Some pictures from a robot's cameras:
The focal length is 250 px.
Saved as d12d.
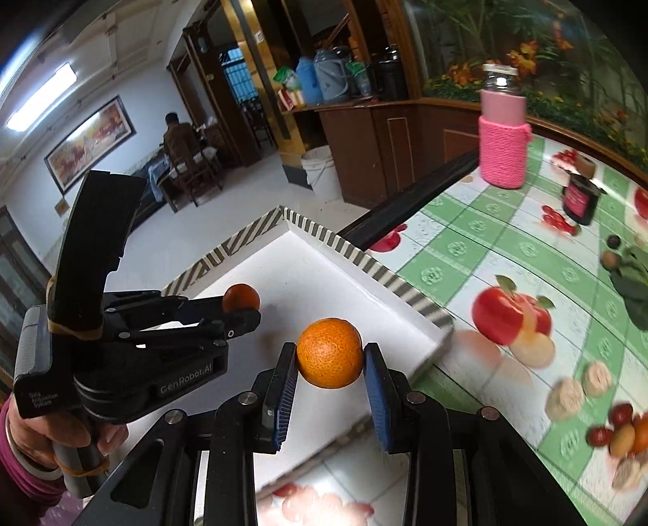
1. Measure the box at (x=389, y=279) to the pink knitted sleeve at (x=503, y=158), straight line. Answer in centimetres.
27.0
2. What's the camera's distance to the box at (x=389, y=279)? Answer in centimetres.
17.9
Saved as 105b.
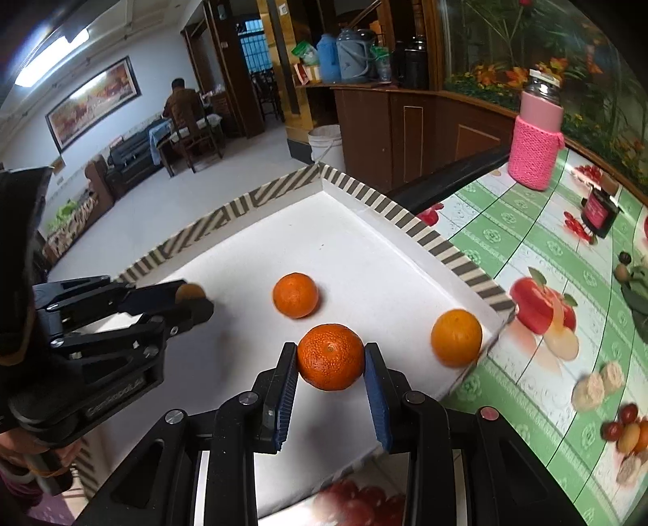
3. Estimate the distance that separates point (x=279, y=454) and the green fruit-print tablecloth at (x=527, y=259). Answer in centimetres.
26.7
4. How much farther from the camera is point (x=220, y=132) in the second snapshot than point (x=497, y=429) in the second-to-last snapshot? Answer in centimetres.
248.4
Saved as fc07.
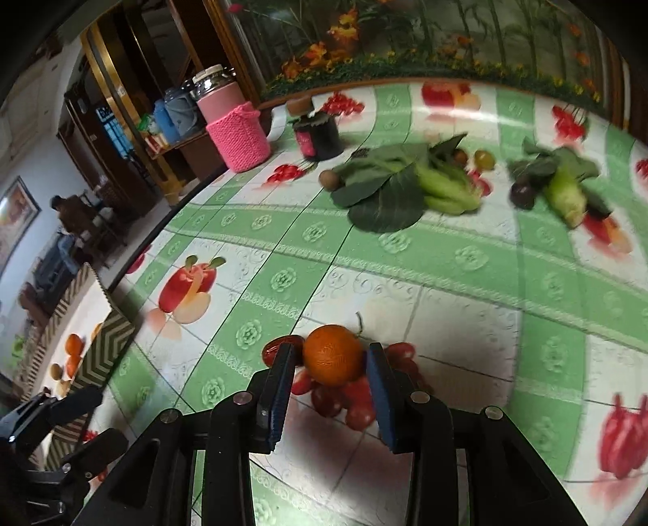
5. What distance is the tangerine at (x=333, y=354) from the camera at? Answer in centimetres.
11.1
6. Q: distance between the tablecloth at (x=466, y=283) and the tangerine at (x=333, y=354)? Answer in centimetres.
9.7
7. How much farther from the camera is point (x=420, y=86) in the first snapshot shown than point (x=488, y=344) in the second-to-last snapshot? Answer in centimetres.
76.1
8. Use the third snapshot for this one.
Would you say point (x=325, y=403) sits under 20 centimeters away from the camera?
yes
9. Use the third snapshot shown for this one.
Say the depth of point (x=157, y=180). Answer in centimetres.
171.7
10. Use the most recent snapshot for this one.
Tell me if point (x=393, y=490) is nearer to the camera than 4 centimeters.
no
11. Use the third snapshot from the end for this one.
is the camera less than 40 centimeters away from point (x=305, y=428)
yes
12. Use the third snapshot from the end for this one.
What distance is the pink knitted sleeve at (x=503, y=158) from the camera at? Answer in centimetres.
24.4
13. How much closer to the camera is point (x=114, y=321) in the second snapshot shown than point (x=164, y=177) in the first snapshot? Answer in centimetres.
228.9
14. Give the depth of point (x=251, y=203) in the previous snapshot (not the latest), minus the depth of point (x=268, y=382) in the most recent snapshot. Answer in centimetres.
13.5
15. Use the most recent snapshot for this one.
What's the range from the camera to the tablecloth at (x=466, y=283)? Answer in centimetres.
14.2
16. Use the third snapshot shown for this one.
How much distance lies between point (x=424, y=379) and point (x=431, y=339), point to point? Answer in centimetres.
2.3
